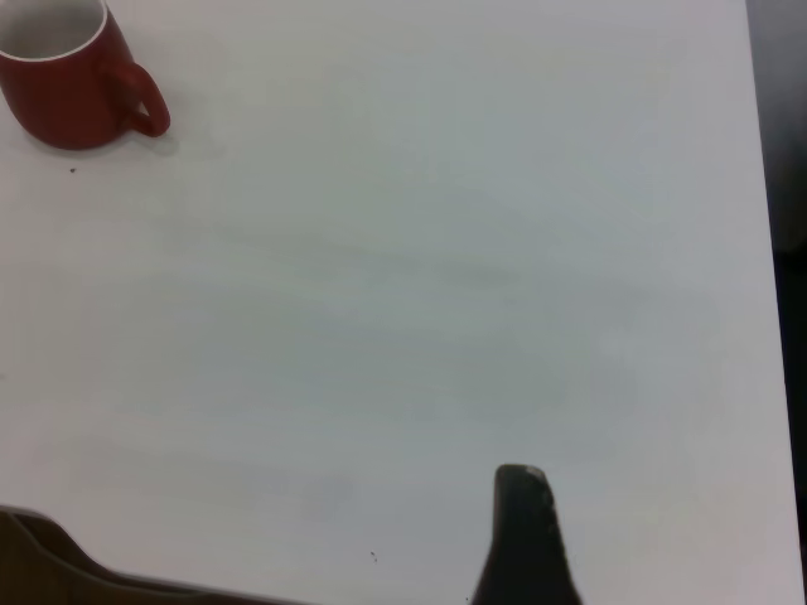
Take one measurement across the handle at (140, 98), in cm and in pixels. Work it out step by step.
Actual size ≈ 5.8 cm
Opposite edges: (126, 63), (156, 137)
Size in pixels = √((156 - 126)² + (137 - 63)²) = 80 px
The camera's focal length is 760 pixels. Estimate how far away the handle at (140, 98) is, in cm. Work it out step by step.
Depth = focal length · actual size / size in pixels = 760 · 5.8 / 80 = 55.1 cm
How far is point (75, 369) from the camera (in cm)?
50.0
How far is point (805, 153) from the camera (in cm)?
88.8
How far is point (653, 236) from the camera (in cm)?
57.3
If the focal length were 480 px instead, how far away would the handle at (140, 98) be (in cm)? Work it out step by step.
Depth = focal length · actual size / size in pixels = 480 · 5.8 / 80 = 34.8 cm
